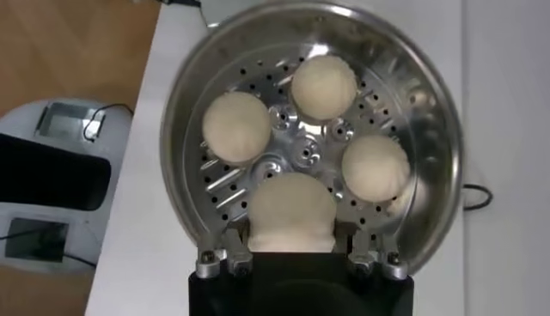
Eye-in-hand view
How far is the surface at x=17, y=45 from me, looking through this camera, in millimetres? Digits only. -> 1225
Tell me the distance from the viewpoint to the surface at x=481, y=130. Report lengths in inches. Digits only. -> 19.7
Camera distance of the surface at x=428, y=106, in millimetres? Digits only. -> 301
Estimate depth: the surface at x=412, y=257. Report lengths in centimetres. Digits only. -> 25.5
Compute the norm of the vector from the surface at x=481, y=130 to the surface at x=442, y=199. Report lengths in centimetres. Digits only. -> 32.1
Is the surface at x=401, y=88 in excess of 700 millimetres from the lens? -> No.
